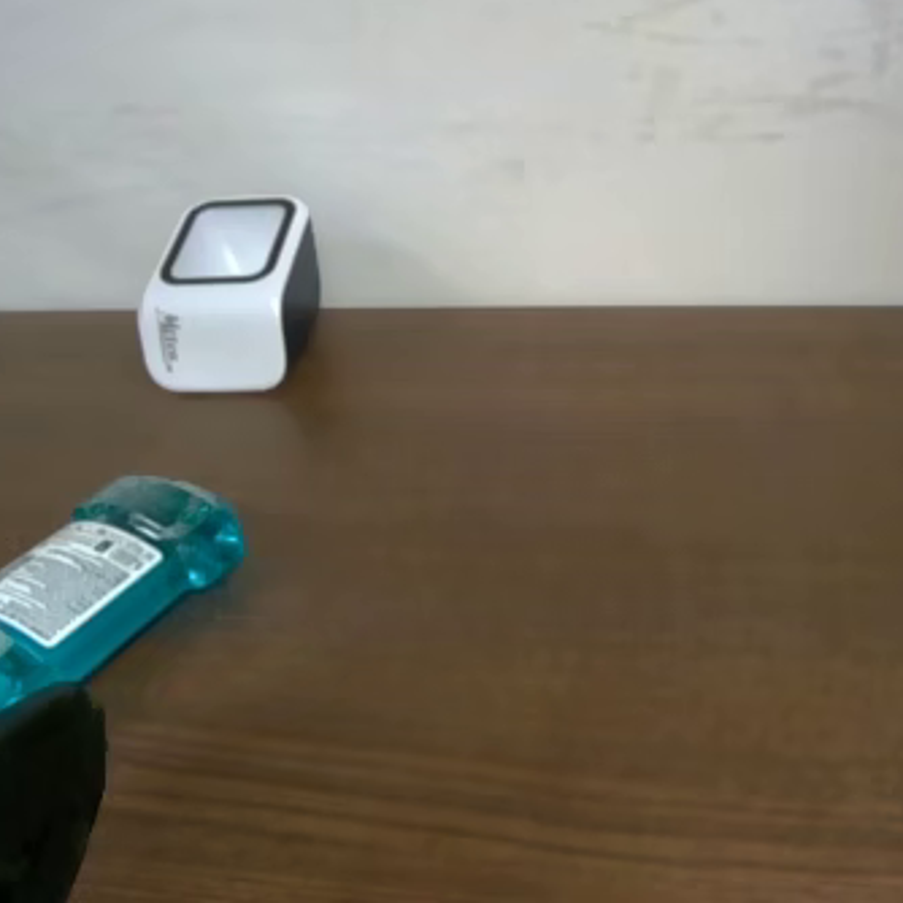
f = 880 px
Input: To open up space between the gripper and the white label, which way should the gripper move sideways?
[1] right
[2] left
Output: [1] right
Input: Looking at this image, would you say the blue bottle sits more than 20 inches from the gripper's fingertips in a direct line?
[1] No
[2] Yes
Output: [1] No
